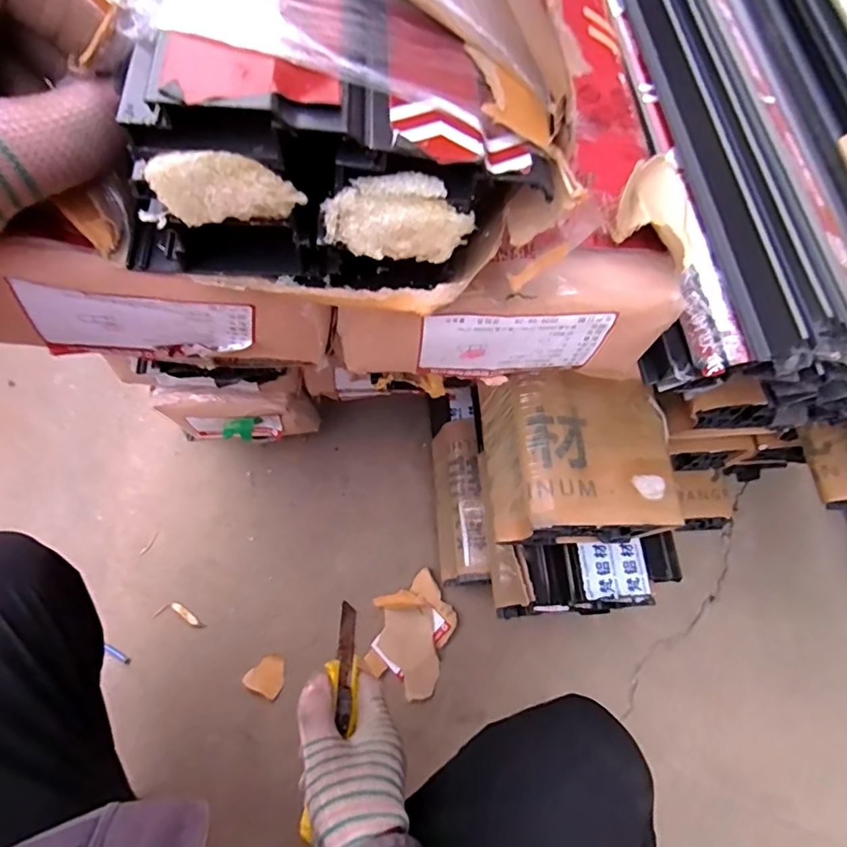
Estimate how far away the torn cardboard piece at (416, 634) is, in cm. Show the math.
Edges: (423, 567), (423, 701)
Physical size ≈ 18.4 cm
Size in pixels = 701 - 567 = 134 px
Focal length ≈ 540 px
Depth = focal length × physical size / size in pixels = 540 × 18.4 / 134 = 74.1 cm
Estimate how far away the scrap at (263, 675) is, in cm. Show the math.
Edges: (269, 654), (269, 701)
Physical size ≈ 6.2 cm
Size in pixels = 701 - 654 = 47 px
Depth = focal length × physical size / size in pixels = 540 × 6.2 / 47 = 71.2 cm
